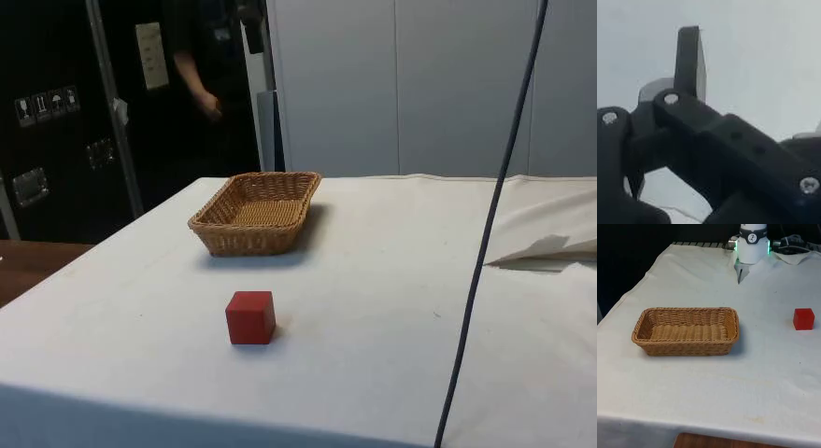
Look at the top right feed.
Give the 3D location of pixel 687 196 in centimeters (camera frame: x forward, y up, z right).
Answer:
(84.9, -10.3, -2.6)

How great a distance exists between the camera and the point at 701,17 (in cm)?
65.9

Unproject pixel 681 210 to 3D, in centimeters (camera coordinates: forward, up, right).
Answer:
(87.0, -12.4, -3.5)

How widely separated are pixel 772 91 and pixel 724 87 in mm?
51

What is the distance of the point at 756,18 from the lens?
25.81 inches

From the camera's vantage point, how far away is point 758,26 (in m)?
0.66

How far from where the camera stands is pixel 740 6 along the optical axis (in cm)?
64.7

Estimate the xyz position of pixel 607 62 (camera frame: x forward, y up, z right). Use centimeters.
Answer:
(70.7, 5.0, -10.2)

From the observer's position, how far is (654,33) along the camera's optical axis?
0.68 meters

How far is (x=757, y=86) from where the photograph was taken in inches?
28.30

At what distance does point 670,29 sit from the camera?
0.67 m

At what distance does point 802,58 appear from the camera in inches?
27.11

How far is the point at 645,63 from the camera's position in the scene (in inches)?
27.79
